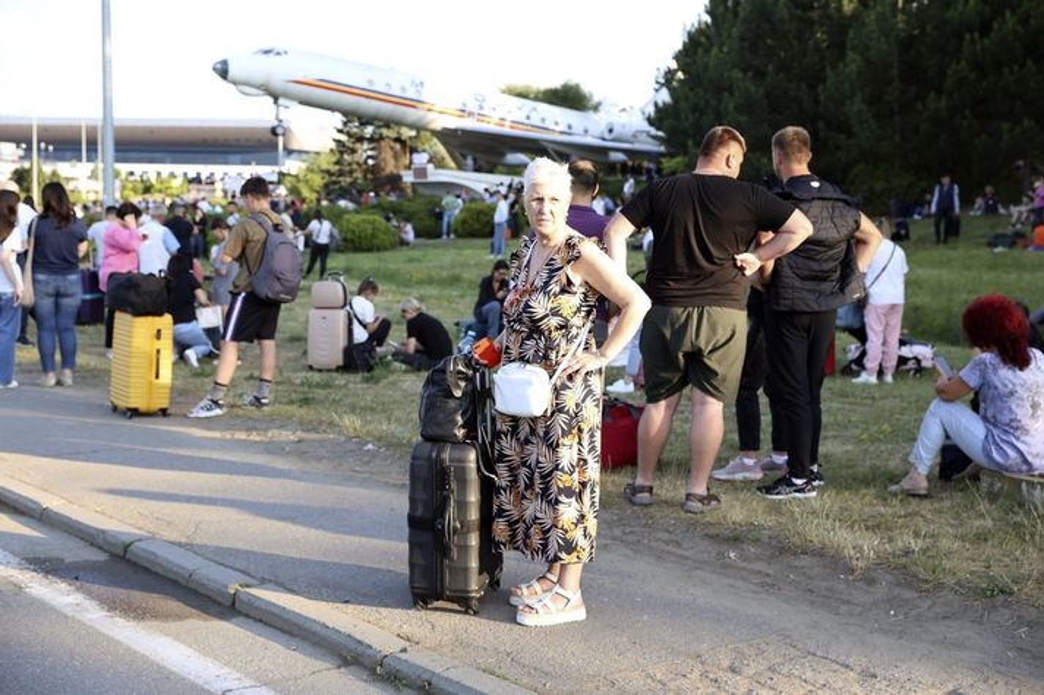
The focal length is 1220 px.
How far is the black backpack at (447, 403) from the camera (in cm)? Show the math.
Edges: (450, 355), (447, 442)
Physical span: about 36.9 cm
Span in the image = sqrt((450 - 447)^2 + (442 - 355)^2) = 87 px
Depth = focal length * physical span / span in the image = 1220 * 36.9 / 87 = 517.4 cm
